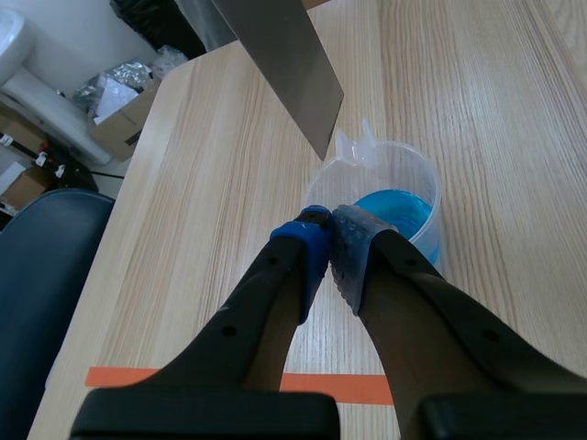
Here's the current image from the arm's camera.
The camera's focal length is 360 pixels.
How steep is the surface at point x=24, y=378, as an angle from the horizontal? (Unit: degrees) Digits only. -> 76
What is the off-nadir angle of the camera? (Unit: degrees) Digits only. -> 40
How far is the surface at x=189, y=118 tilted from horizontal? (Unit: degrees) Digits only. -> 0
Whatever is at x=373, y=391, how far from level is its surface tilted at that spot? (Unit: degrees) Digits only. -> 1
